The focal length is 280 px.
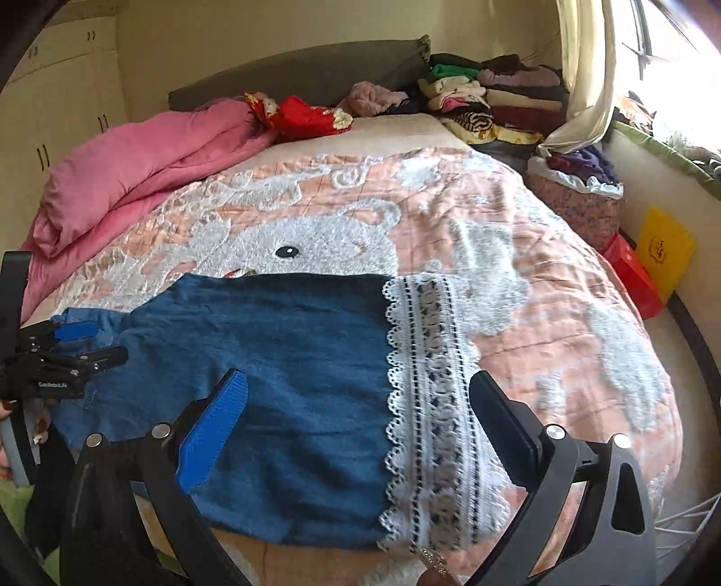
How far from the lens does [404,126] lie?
102.8 centimetres

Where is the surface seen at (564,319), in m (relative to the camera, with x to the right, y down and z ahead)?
(0.193, 0.021, 0.204)

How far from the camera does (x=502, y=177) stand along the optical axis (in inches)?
18.82

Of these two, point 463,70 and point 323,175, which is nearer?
point 323,175

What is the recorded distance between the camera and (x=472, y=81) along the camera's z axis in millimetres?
1154

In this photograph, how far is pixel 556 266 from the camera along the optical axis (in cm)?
25.2

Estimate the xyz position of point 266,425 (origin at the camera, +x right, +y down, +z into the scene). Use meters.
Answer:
(-0.059, 0.083, 0.159)

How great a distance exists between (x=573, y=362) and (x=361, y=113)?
1655 millimetres

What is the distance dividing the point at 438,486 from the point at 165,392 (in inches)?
8.37

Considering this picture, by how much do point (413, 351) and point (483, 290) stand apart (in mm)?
106

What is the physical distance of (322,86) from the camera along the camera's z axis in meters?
1.503

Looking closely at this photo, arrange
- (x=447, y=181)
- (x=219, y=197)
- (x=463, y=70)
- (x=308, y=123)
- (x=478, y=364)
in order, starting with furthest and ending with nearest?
(x=463, y=70) → (x=308, y=123) → (x=219, y=197) → (x=447, y=181) → (x=478, y=364)

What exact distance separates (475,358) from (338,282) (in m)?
0.125

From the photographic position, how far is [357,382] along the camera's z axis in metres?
0.177

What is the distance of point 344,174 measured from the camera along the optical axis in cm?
51.4

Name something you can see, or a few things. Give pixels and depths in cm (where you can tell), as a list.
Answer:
- white bear [324, 239]: 34.1 cm
- pink duvet [135, 171]: 47.8 cm
- yellow box [662, 252]

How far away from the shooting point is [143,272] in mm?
339

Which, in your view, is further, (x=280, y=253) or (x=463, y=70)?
(x=463, y=70)
